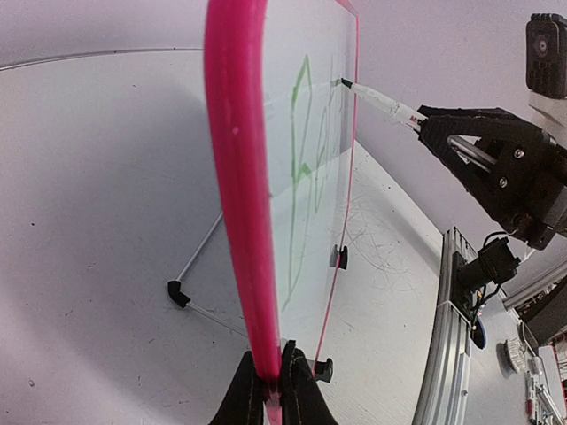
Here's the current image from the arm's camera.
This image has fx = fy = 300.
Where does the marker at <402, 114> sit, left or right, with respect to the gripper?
right

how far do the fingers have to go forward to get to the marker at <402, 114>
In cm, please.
approx. 10.9 centimetres

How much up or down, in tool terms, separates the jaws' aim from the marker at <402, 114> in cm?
6.6 centimetres up

